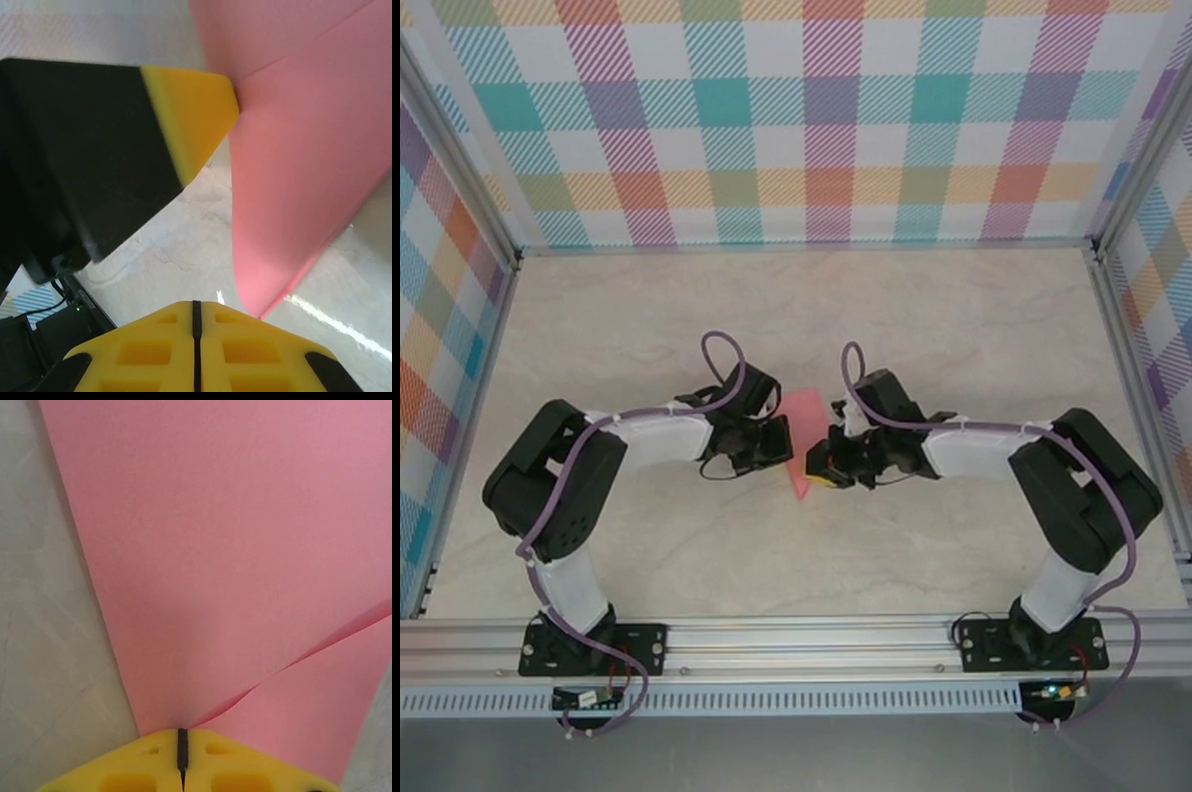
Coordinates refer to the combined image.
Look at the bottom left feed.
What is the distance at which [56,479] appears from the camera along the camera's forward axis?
2.62 inches

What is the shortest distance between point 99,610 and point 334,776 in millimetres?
103

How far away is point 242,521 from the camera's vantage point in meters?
0.09

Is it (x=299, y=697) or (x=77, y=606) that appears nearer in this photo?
(x=77, y=606)

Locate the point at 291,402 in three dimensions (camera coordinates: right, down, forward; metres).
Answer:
(0.021, -0.043, 0.088)

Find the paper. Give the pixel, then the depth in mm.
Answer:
[244,515], 88 mm

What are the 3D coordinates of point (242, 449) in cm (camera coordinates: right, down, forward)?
(1.0, -3.1, 8.4)

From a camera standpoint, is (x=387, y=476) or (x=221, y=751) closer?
(x=221, y=751)

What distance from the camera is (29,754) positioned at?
75mm

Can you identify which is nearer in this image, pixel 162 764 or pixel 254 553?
pixel 162 764

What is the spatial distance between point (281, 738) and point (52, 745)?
6.5cm

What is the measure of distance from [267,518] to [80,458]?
0.04 m

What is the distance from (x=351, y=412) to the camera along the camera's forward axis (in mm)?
97

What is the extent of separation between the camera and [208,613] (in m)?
0.09

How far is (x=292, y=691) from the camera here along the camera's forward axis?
109 mm

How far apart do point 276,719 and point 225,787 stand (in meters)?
0.04

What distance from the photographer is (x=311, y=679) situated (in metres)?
0.11

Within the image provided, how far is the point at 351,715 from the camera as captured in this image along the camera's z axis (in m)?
0.13
